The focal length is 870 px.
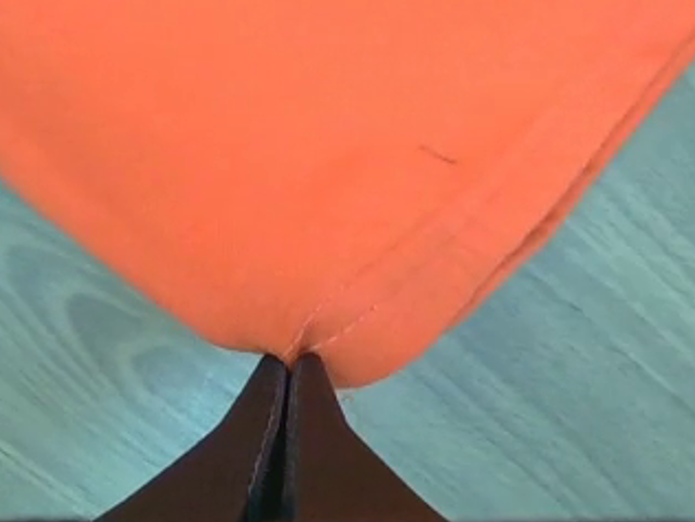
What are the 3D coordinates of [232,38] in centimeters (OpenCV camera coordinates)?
(-3.0, -5.7, 22.2)

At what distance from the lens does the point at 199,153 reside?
226 millimetres

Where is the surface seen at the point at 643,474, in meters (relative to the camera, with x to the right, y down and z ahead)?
(0.090, 0.065, 0.267)

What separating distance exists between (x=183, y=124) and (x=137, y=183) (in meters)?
0.020

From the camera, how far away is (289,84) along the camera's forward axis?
0.226m

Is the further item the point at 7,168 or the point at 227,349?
the point at 227,349

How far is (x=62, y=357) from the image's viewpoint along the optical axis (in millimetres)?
236

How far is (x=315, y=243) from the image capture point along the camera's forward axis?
0.234 metres

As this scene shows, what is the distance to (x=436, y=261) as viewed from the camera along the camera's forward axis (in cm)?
23.9

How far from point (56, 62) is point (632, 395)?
18.8cm

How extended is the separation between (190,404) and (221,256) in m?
0.044

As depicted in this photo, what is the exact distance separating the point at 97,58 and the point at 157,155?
0.028m

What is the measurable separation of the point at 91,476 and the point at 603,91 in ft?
0.584

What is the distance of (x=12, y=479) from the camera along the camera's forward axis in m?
0.240

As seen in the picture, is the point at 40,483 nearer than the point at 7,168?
No

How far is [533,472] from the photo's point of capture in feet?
0.859

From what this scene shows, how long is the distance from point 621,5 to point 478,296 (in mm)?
88

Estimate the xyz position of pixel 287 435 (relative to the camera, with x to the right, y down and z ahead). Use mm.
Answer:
(-8, 22, 108)

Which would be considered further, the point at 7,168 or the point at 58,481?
the point at 58,481

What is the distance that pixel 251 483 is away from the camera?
0.090 metres

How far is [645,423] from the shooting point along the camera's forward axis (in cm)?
26.4
